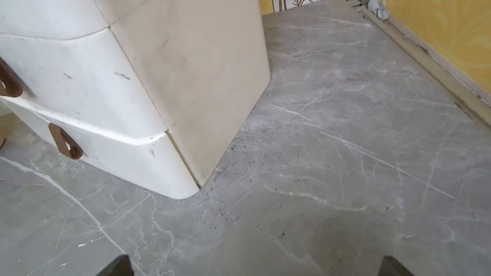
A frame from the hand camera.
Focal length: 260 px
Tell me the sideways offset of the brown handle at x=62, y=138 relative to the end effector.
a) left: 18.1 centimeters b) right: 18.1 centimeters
a
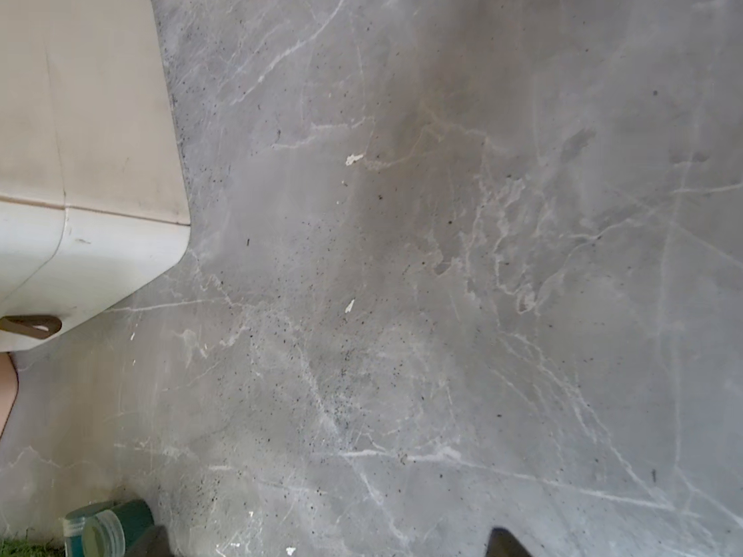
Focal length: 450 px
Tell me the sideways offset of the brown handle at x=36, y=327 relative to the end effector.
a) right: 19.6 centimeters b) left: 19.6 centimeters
b
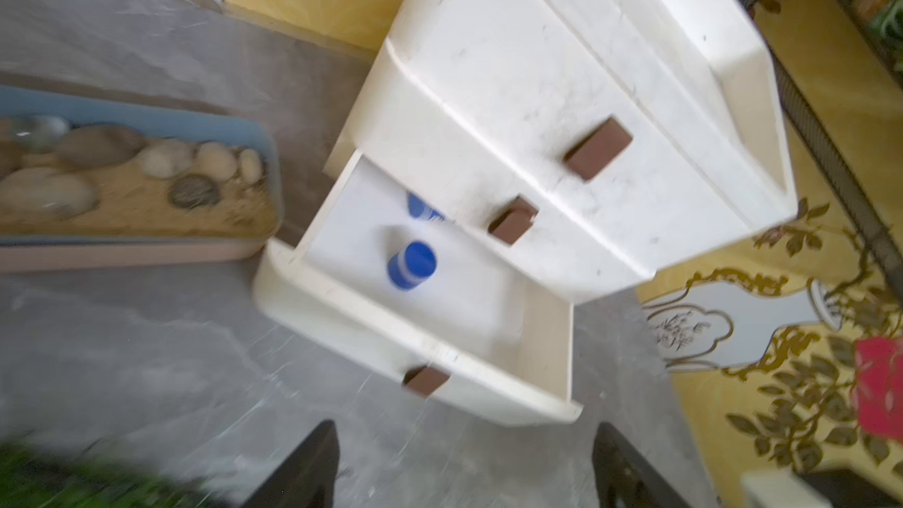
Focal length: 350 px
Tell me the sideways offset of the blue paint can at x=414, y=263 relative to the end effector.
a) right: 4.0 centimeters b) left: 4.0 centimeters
b
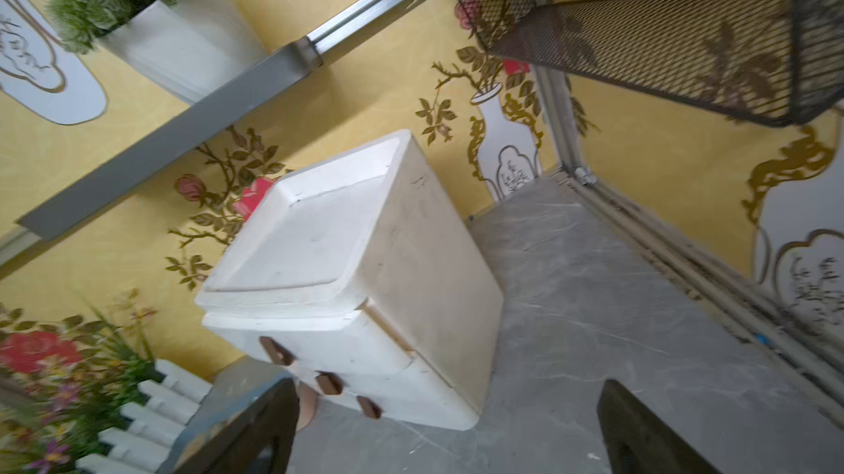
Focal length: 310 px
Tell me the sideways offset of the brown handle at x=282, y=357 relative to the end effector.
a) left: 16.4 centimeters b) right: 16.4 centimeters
a
